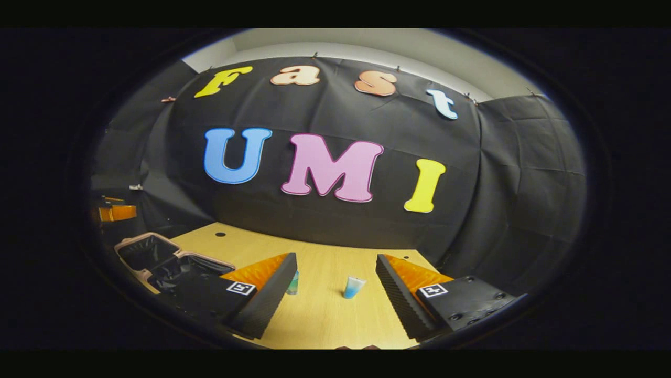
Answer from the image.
depth from camera for the bench near (x=324, y=315)
In metres, please. Just the number.
0.307
What's the depth to the surface at (x=440, y=121)? In metres, please. Just the number.
0.568
Answer this for the image: the surface at (x=386, y=121) closer to the camera than the surface at (x=407, y=193)? Reply YES or NO.
YES.
Range to the surface at (x=356, y=113)? In metres, please. Just the number.
0.576
Looking at this photo, what's the depth of the surface at (x=209, y=174)? In metres, please. Just the number.
0.587
